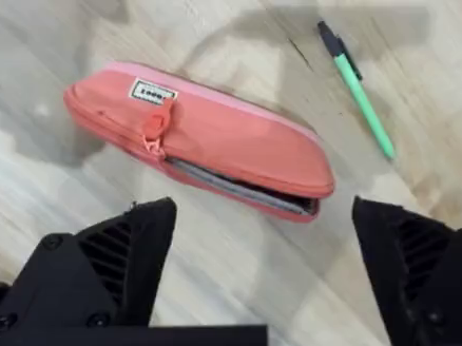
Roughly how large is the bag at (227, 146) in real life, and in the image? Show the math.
Actual span ≈ 22.6 cm
Endpoints: (67, 88), (333, 184)
Apparent span = √((333 - 67)² + (184 - 88)²) = 283 px
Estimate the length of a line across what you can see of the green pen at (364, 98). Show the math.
Actual span ≈ 14.3 cm
Endpoints: (322, 21), (394, 154)
Apparent span = √((394 - 322)² + (154 - 21)²) = 151 px
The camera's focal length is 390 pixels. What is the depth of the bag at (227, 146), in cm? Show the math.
Depth = focal length × actual span / apparent span = 390 × 22.6 / 283 = 31.1 cm
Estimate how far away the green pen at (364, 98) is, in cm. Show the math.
Depth = focal length × actual span / apparent span = 390 × 14.3 / 151 = 36.9 cm
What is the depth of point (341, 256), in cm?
43.0
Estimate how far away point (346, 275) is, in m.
0.439
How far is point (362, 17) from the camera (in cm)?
34.0
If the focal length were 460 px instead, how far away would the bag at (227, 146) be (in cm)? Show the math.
Depth = focal length × actual span / apparent span = 460 × 22.6 / 283 = 36.7 cm
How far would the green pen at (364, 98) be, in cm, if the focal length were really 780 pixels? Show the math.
Depth = focal length × actual span / apparent span = 780 × 14.3 / 151 = 73.9 cm
